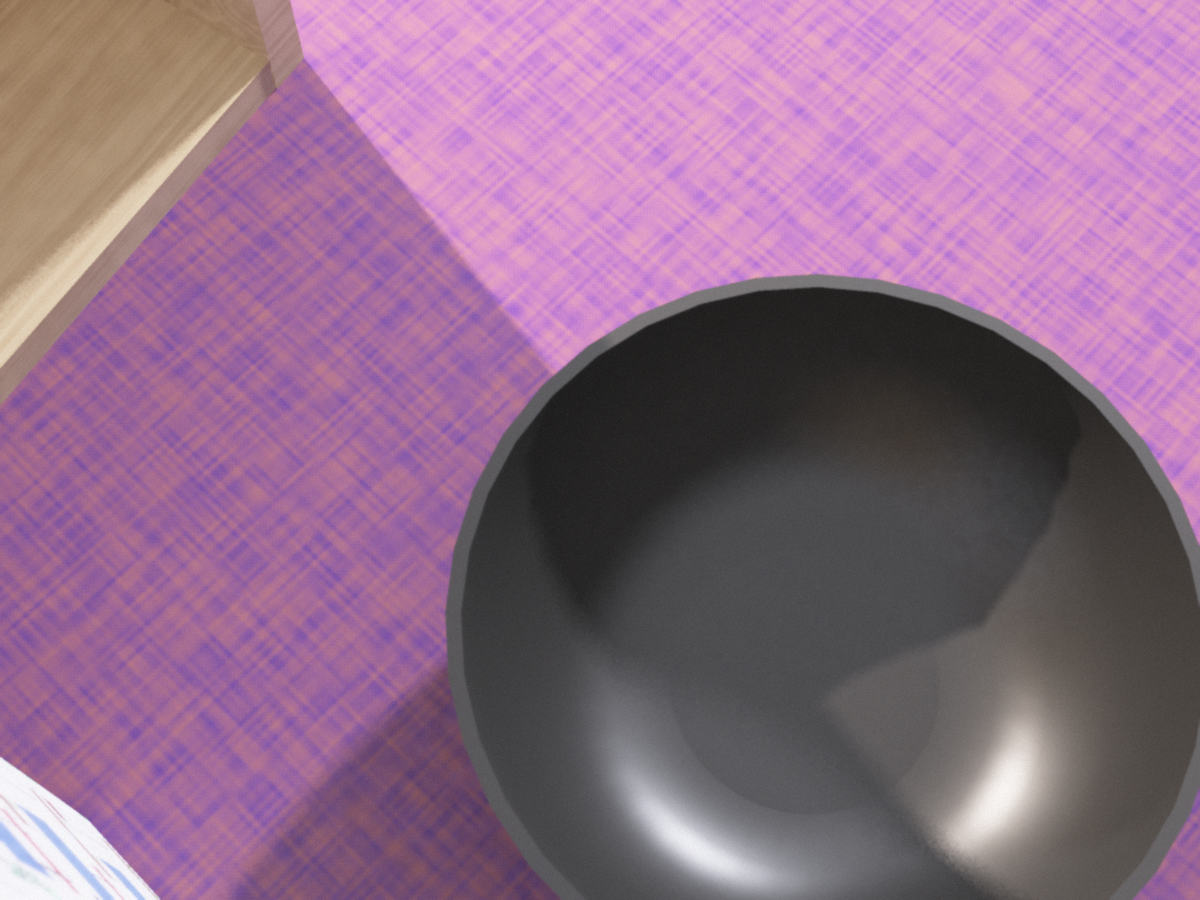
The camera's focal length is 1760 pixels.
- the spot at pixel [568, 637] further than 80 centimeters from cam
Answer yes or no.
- No
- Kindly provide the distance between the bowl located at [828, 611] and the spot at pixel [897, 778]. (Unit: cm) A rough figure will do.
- 4 centimeters
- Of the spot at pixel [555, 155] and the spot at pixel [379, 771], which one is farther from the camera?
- The spot at pixel [555, 155]
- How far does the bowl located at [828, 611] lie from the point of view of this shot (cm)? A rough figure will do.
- 38 centimeters
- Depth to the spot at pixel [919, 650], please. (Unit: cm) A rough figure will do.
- 38 centimeters
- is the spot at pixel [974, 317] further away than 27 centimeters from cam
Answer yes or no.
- Yes
